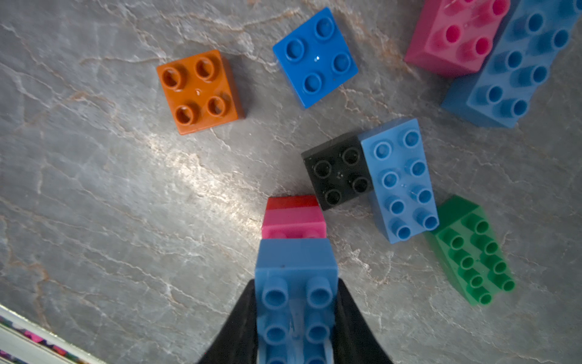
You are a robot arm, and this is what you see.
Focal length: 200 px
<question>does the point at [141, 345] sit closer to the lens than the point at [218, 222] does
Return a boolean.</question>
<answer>False</answer>
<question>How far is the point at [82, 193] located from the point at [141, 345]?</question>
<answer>11.8cm.</answer>
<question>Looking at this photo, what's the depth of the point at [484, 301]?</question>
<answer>13.5cm.</answer>
